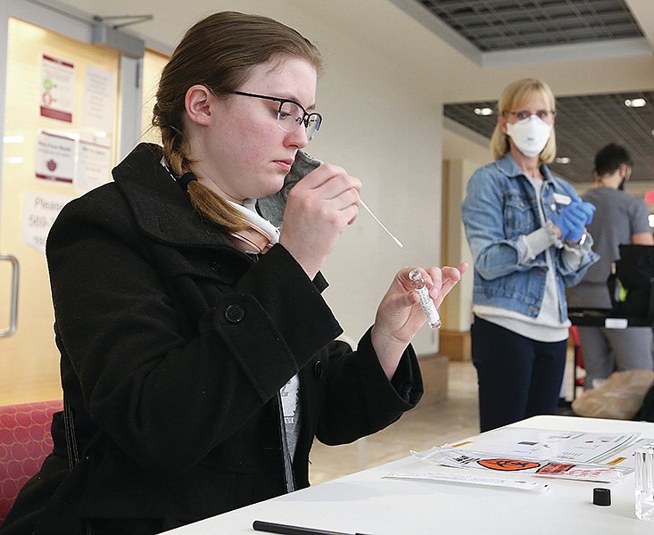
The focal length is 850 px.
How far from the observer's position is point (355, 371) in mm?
1309

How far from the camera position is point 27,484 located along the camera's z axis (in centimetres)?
111

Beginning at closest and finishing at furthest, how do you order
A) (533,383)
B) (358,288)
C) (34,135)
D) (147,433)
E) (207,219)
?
(147,433) → (207,219) → (533,383) → (34,135) → (358,288)

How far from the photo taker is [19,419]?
1.20 meters

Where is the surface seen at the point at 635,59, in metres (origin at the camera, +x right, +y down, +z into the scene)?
(2.36, -1.59, 6.46)

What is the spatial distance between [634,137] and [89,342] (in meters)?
10.4

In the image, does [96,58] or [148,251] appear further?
[96,58]

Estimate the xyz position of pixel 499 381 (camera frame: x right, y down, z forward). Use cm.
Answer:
(53, 35, 258)

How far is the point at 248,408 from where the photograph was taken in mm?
965

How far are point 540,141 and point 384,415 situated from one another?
1734mm

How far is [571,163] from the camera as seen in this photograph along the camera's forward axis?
1246 centimetres

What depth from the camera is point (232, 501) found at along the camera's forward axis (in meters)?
1.07

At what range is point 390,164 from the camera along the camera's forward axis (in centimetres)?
672

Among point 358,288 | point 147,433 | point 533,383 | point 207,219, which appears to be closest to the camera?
point 147,433

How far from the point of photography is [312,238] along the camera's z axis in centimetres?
101

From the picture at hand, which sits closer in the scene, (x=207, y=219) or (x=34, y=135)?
(x=207, y=219)

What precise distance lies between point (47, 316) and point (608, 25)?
14.7 ft

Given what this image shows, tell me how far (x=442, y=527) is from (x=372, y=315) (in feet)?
17.9

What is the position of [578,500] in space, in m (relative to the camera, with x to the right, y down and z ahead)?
(0.27, 0.25, 0.92)

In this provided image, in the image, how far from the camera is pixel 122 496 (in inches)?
39.6

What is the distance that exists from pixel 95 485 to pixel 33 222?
2835mm

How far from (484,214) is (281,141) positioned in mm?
1636

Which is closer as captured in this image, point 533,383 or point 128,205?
point 128,205
